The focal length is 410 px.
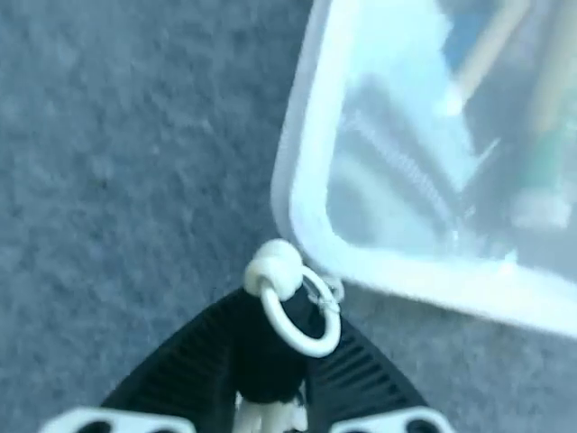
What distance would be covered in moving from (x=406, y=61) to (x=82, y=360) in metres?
0.171

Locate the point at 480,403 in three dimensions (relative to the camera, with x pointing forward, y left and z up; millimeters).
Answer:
(158, -70, -72)

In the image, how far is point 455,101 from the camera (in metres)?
0.174

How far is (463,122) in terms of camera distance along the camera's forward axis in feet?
0.568

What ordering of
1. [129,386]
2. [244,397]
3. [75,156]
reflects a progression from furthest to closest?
[75,156] > [244,397] > [129,386]

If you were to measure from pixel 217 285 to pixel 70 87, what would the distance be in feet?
0.304

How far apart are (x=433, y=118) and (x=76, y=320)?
0.523ft

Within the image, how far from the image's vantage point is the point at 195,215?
156 millimetres

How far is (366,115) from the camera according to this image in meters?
0.170

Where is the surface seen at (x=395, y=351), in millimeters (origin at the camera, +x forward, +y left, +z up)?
(157, -37, -52)

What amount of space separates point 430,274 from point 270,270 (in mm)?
90

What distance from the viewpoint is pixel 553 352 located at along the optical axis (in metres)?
0.162

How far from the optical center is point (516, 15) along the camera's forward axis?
0.180 meters

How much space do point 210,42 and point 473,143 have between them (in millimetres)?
116

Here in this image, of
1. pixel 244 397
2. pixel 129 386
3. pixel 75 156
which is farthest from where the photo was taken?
pixel 75 156

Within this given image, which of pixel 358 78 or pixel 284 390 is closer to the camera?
pixel 284 390

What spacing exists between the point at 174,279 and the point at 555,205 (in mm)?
160

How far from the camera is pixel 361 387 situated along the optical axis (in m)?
0.086

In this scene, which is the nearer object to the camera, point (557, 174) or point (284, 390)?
point (284, 390)

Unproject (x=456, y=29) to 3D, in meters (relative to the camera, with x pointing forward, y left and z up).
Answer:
(0.176, -0.067, 0.081)

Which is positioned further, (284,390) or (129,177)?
(129,177)

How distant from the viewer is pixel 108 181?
153 mm

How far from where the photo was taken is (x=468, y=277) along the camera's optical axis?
0.166m
